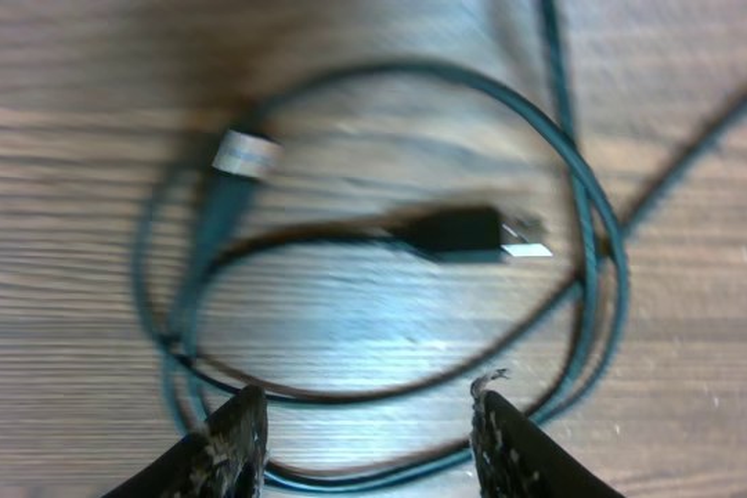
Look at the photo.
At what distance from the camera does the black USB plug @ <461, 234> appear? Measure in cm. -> ~14.8 centimetres.
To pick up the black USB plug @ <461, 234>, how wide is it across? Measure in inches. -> ~0.7 inches.
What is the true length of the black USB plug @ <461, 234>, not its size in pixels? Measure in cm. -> ~5.1 centimetres.
